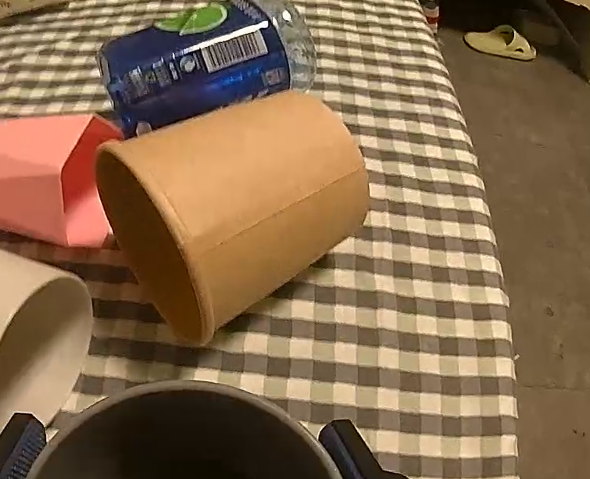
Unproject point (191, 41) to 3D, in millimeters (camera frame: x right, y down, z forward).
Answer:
(-47, -101, 225)

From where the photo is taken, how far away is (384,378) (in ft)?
0.67

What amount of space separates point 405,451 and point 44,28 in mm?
393

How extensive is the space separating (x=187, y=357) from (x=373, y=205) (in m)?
0.12

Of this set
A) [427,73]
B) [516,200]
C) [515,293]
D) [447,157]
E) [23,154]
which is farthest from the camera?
[516,200]

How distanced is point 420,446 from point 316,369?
0.189ft

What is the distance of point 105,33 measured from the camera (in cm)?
33.2

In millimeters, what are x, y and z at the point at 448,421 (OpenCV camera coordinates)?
(71, 76, 195)

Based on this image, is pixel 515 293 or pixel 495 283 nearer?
pixel 495 283

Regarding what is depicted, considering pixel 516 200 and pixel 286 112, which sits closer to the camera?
pixel 286 112

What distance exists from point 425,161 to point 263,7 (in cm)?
12.5

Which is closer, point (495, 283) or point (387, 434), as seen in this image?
point (387, 434)

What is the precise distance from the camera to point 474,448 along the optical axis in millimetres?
189

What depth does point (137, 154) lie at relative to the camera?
0.494ft

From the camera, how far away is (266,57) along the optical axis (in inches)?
9.44

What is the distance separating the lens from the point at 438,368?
209 millimetres

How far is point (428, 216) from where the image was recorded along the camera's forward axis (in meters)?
0.26

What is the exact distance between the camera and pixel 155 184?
14.4 centimetres

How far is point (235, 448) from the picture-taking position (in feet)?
0.37

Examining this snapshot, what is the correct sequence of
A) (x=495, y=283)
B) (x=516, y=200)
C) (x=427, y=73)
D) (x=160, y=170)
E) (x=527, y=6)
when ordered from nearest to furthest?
(x=160, y=170) → (x=495, y=283) → (x=427, y=73) → (x=516, y=200) → (x=527, y=6)

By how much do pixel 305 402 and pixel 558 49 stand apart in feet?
5.42

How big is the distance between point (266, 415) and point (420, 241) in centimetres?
17.0

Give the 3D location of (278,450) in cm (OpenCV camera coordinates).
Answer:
(-0.2, 4.7, 10.1)
